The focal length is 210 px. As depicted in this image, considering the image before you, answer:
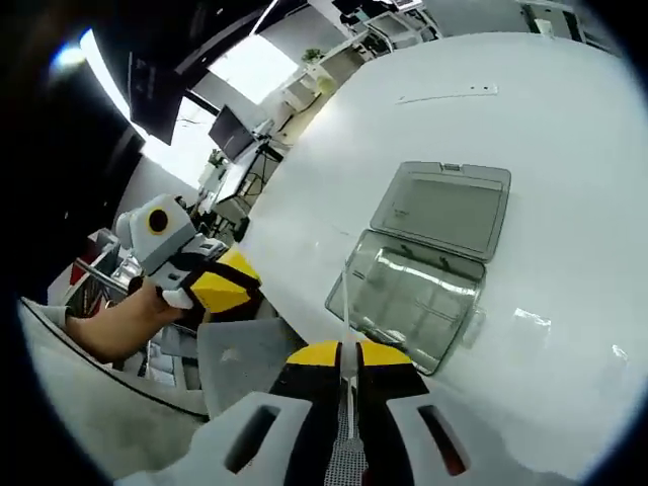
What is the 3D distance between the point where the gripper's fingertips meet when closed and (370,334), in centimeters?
14.0

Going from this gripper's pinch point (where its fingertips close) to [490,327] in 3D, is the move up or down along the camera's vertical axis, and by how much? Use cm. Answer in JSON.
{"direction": "down", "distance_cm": 2.8}

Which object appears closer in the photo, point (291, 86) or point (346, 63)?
point (346, 63)

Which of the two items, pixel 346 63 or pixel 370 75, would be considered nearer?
pixel 370 75

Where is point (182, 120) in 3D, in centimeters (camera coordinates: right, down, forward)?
(-291.0, -232.1, 259.2)

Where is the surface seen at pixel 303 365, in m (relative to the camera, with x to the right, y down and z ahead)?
(-0.015, 0.048, 0.076)

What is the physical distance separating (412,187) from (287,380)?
0.926 ft

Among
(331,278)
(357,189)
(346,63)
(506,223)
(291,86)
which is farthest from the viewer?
(291,86)

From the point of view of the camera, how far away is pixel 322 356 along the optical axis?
0.08m

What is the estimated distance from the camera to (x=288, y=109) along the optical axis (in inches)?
159.60

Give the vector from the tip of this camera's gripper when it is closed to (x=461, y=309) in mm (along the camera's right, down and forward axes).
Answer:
(120, 13, 73)

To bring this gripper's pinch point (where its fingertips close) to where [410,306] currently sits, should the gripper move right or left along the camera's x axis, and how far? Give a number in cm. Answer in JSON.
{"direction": "right", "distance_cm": 7.3}

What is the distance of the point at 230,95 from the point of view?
124.77 inches

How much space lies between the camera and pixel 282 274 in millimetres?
440

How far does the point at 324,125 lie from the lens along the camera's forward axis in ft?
2.28

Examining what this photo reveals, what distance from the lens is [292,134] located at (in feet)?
11.43

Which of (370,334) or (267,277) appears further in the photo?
(267,277)

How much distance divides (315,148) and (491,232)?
59.6 centimetres

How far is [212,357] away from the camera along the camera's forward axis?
0.25 meters

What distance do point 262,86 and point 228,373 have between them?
5.16 metres

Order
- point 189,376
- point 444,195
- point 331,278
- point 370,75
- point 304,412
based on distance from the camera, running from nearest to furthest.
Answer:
1. point 304,412
2. point 444,195
3. point 331,278
4. point 370,75
5. point 189,376

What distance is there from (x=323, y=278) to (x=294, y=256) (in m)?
0.11

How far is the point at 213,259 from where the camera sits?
6.66 inches

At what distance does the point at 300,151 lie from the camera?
2.332 ft

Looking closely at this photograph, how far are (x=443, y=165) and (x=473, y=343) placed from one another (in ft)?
0.72

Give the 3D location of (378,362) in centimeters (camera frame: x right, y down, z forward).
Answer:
(1.6, 5.0, 8.2)

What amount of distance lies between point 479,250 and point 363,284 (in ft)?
0.54
